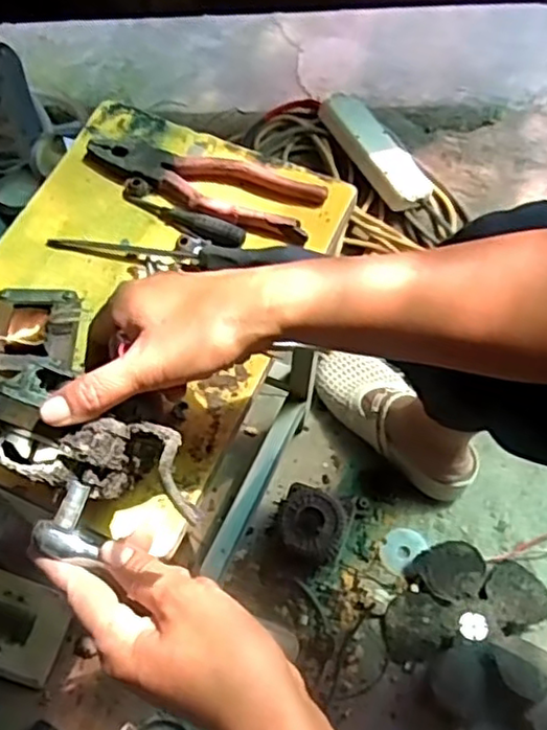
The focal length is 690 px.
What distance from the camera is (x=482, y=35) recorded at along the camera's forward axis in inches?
52.27

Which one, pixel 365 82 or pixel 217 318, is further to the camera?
pixel 365 82

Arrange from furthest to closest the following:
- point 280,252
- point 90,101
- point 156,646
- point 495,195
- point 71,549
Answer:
point 90,101, point 495,195, point 280,252, point 71,549, point 156,646

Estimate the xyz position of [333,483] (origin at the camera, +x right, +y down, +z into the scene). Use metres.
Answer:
(0.077, 0.157, 0.904)

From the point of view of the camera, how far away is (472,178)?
1.15 metres

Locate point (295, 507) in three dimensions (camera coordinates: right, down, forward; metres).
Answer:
(0.025, 0.171, 0.816)

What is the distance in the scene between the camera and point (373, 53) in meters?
1.30

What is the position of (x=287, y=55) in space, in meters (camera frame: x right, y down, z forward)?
(0.023, -0.572, 1.336)

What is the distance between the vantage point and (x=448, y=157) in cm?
117.8

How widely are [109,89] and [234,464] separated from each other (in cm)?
77.8

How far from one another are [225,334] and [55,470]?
11.9cm

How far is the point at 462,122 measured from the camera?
1257 millimetres

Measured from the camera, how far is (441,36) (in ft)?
4.32

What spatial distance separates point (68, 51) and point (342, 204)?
1.00 m

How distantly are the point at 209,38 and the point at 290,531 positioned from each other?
0.99 meters

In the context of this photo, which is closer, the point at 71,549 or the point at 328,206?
the point at 71,549

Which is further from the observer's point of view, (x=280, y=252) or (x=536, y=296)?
(x=280, y=252)

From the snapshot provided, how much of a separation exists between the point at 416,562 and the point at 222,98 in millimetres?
894

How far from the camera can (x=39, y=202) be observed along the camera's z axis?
553 mm

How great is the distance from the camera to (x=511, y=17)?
1317 mm

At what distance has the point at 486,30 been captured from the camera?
1.33 meters

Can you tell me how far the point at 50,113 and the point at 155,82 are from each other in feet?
0.67

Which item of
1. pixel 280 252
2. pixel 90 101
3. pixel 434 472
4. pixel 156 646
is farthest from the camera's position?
pixel 90 101
